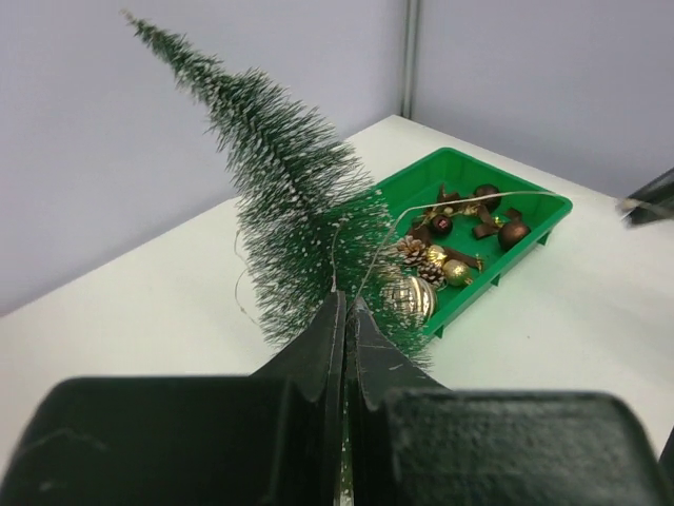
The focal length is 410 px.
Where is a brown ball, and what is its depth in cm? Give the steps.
Pixel: (513, 231)
Opposite edges: (500, 244), (522, 222)
Apparent size = sqrt((522 - 500)^2 + (244 - 222)^2) = 31 px
True size: about 4.4 cm
Distance from the camera = focal length * true size / apparent size = 410 * 4.4 / 31 = 58.2 cm
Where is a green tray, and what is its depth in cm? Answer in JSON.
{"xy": [413, 187], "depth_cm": 72.3}
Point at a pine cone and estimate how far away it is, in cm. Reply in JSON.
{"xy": [413, 248], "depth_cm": 58.8}
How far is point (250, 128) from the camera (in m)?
0.218
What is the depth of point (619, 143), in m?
0.719
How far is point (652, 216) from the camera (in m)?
0.147
